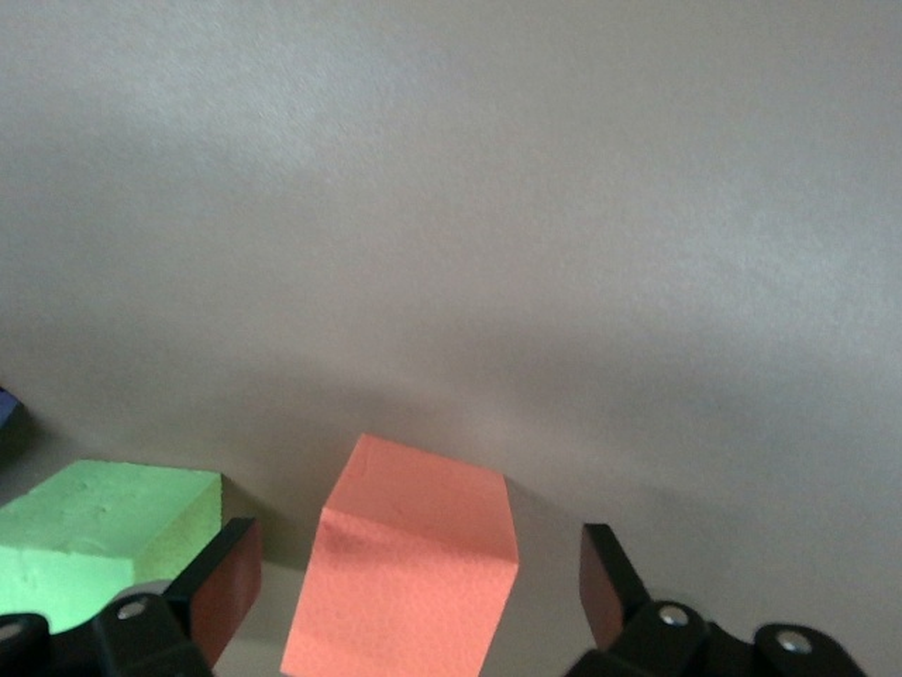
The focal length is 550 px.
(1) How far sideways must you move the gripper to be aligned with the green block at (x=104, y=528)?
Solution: left: 10.5 centimetres
